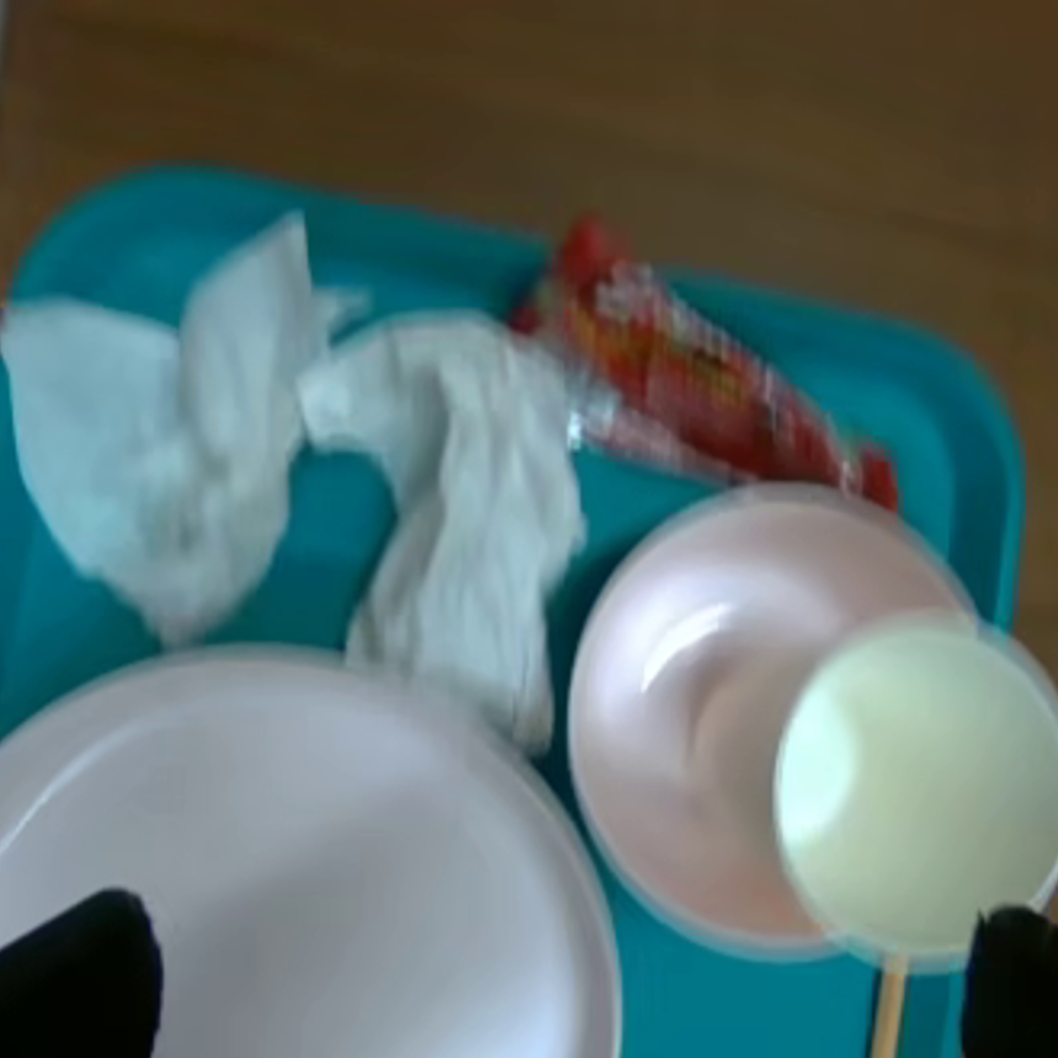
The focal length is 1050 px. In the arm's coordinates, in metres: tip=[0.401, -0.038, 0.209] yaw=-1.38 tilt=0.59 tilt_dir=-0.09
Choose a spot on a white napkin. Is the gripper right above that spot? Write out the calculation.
White napkin: pixel (440, 395)
Spot straight below the gripper: (429, 777)
Error right in the image ~ -0.002 m
Error up in the image ~ 0.097 m
Image right, in the arm's axes = (cos(yaw), sin(yaw)) = (cos(-1.38), sin(-1.38)) = (0.190, -0.982)
Image up, in the arm's axes = (-sin(yaw), cos(yaw)) = (0.982, 0.190)
Move = error right * image right + error up * image up = -0.002 * (0.190, -0.982) + 0.097 * (0.982, 0.190) = (0.095, 0.020) m
Target = tip + move = (0.401, -0.038) + (0.095, 0.020) = (0.496, -0.018) m
Distance to move = sqrt(0.095**2 + 0.020**2) = 0.097 m
Lined up (within 0.02 m)? 0.097 >= 0.02, so no
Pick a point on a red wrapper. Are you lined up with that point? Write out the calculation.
Red wrapper: pixel (697, 411)
Spot straight below the gripper: (429, 777)
Error right in the image ~ 0.073 m
Error up in the image ~ 0.105 m
Image right, in the arm's axes = (cos(yaw), sin(yaw)) = (cos(-1.38), sin(-1.38)) = (0.190, -0.982)
Image up, in the arm's axes = (-sin(yaw), cos(yaw)) = (0.982, 0.190)
Move = error right * image right + error up * image up = 0.073 * (0.190, -0.982) + 0.105 * (0.982, 0.190) = (0.117, -0.052) m
Target = tip + move = (0.401, -0.038) + (0.117, -0.052) = (0.518, -0.090) m
Distance to move = sqrt(0.117**2 + (-0.052)**2) = 0.128 m
Lined up (within 0.02 m)? 0.128 >= 0.02, so no
